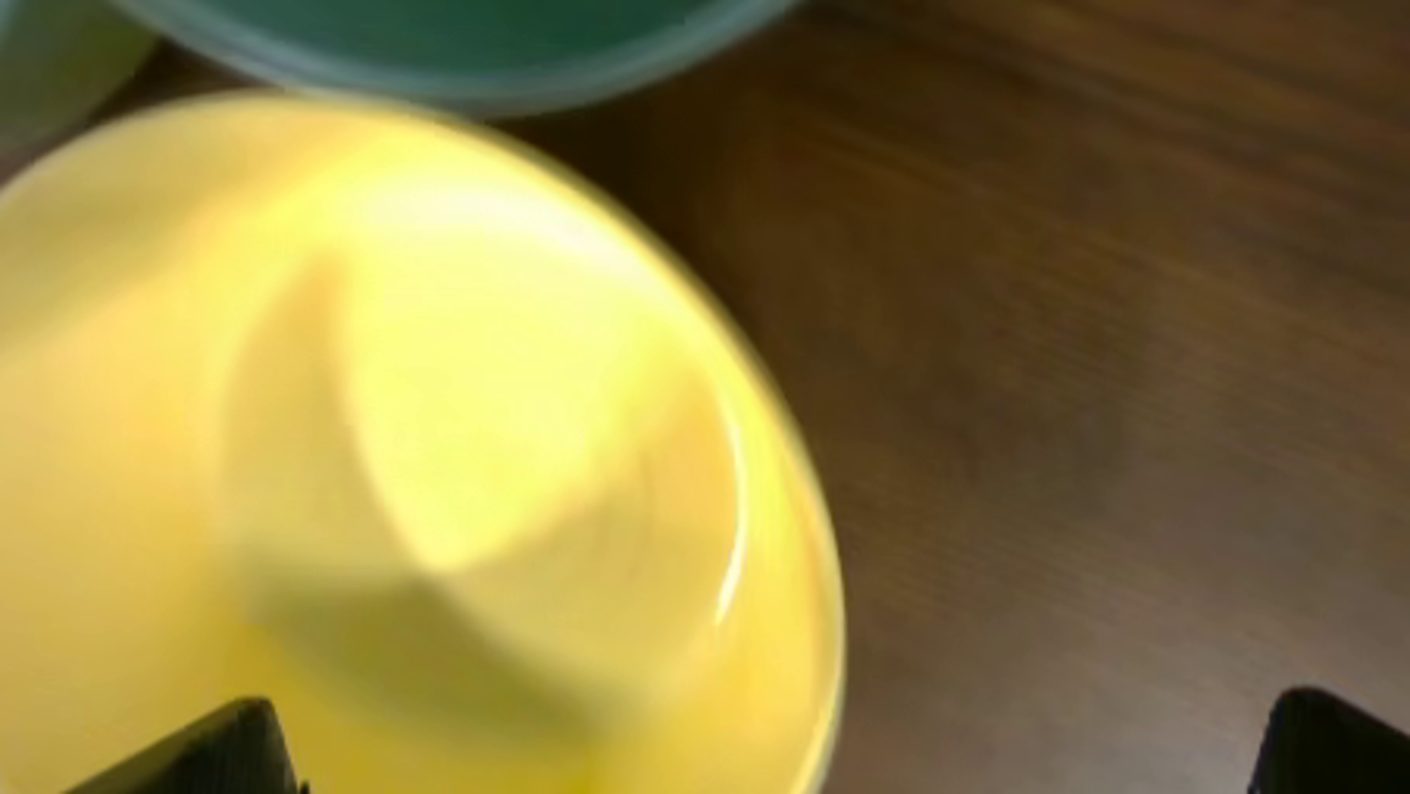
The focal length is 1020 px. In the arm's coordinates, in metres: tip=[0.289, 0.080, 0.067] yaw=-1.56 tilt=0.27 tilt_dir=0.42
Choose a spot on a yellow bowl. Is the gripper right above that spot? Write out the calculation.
Yellow bowl: pixel (336, 448)
Where the gripper would land: (808, 612)
Gap right in the image ≈ -0.081 m
Gap up in the image ≈ 0.009 m
Image right, in the arm's axes = (cos(yaw), sin(yaw)) = (cos(-1.56), sin(-1.56)) = (0.011, -1.000)
Image up, in the arm's axes = (-sin(yaw), cos(yaw)) = (1.000, 0.011)
Move = gap right × image right + gap up × image up = -0.081 × (0.011, -1.000) + 0.009 × (1.000, 0.011) = (0.008, 0.081) m
Goal = tip + move = (0.289, 0.080) + (0.008, 0.081) = (0.297, 0.161) m
Length of the move = √(0.008² + 0.081²) = 0.081 m
Lined up (within 0.02 m)? 0.081 ≥ 0.02, so no
